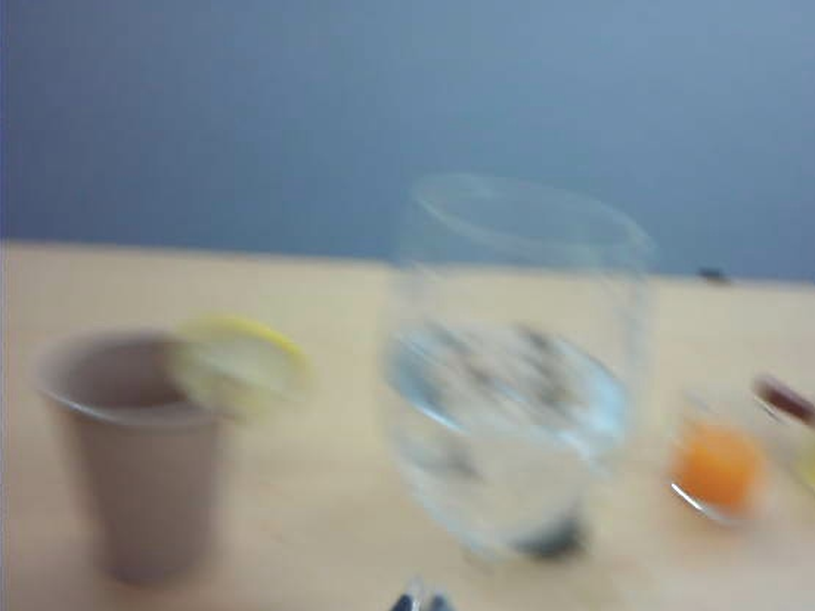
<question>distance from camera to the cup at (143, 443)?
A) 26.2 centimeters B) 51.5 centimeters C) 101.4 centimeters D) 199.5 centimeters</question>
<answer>A</answer>
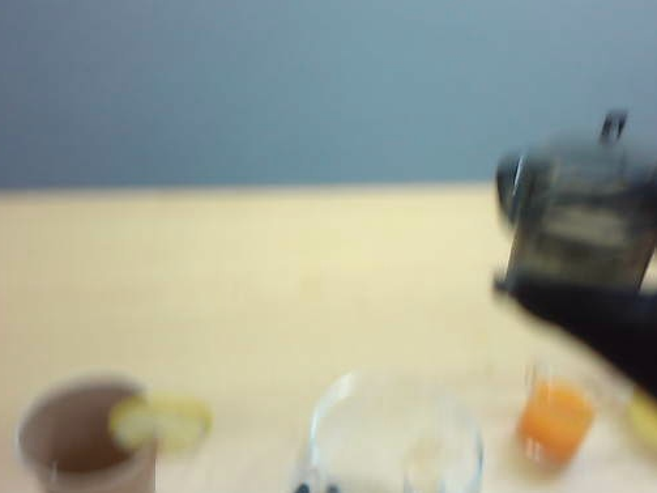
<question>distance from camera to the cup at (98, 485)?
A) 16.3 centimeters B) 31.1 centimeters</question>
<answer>B</answer>
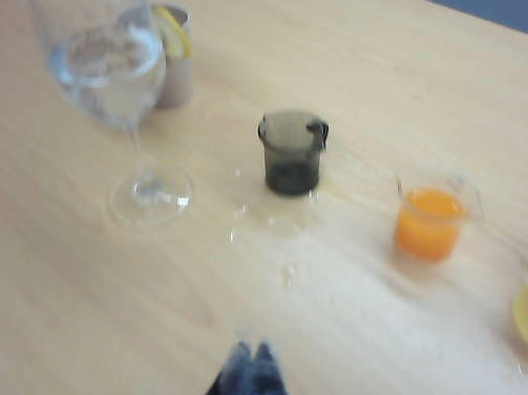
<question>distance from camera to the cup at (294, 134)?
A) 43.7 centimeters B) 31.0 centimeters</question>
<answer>A</answer>
